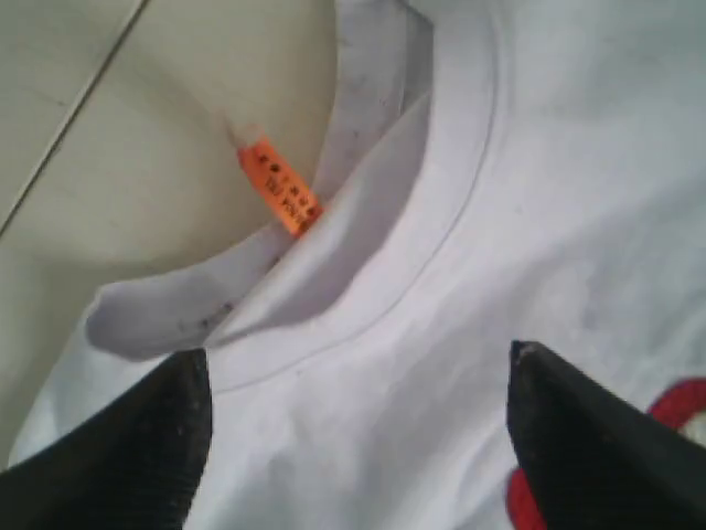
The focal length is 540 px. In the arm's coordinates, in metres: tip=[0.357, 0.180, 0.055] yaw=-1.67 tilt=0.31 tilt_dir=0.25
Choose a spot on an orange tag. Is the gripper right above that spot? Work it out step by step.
Orange tag: pixel (279, 189)
Going straight down, the gripper lands at: (378, 319)
Gap right in the picture ≈ -0.032 m
Gap up in the picture ≈ 0.045 m
Picture right, in the arm's axes = (cos(yaw), sin(yaw)) = (cos(-1.67), sin(-1.67)) = (-0.099, -0.995)
Picture up, in the arm's axes = (-sin(yaw), cos(yaw)) = (0.995, -0.099)
Move = gap right × picture right + gap up × picture up = -0.032 × (-0.099, -0.995) + 0.045 × (0.995, -0.099) = (0.048, 0.027) m
Goal = tip + move = (0.357, 0.180) + (0.048, 0.027) = (0.405, 0.207) m
Distance to move = √(0.048² + 0.027²) = 0.055 m
Lined up (within 0.02 m)? 0.055 ≥ 0.02, so no
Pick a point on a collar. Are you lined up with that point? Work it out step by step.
Collar: pixel (463, 166)
Going straight down, the gripper lands at: (378, 319)
Gap right in the picture ≈ 0.030 m
Gap up in the picture ≈ 0.053 m
Picture right, in the arm's axes = (cos(yaw), sin(yaw)) = (cos(-1.67), sin(-1.67)) = (-0.099, -0.995)
Picture up, in the arm's axes = (-sin(yaw), cos(yaw)) = (0.995, -0.099)
Move = gap right × picture right + gap up × picture up = 0.030 × (-0.099, -0.995) + 0.053 × (0.995, -0.099) = (0.050, -0.035) m
Goal = tip + move = (0.357, 0.180) + (0.050, -0.035) = (0.407, 0.145) m
Distance to move = √(0.050² + (-0.035)²) = 0.061 m
Lined up (within 0.02 m)? 0.061 ≥ 0.02, so no
